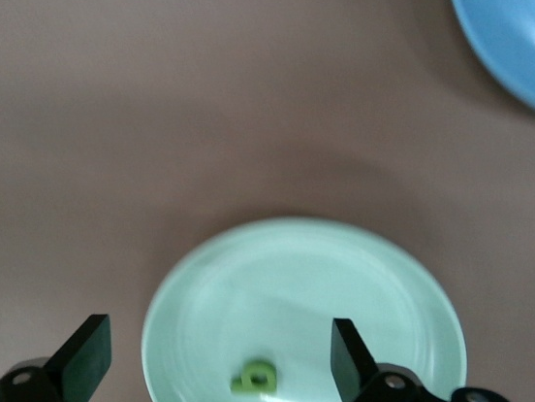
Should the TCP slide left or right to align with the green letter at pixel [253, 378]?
right
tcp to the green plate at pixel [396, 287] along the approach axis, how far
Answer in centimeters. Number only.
5.7
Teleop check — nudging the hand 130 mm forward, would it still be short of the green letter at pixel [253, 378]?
No.
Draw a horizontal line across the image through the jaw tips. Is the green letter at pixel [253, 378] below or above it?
Below.
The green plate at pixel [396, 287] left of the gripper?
No.
